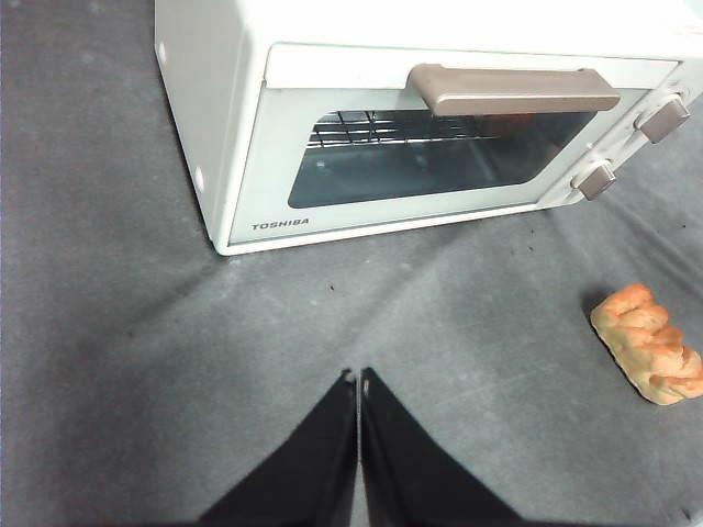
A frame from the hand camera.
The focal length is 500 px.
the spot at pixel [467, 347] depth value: 40.2 cm
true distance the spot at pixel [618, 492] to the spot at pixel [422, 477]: 38.6 cm
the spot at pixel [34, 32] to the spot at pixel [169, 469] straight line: 38.1 cm
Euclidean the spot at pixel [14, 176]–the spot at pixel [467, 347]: 35.7 cm
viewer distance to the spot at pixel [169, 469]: 28.8 cm
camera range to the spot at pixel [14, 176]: 35.1 cm
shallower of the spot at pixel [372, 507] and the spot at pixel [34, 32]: the spot at pixel [372, 507]
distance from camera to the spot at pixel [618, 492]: 38.0 cm
